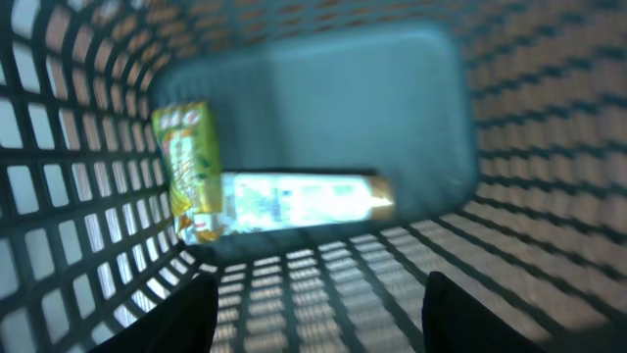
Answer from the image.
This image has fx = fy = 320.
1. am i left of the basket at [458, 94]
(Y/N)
Y
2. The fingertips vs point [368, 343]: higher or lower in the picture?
higher
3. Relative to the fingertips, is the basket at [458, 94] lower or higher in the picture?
higher
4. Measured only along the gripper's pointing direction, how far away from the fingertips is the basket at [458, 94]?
roughly 12.5 in
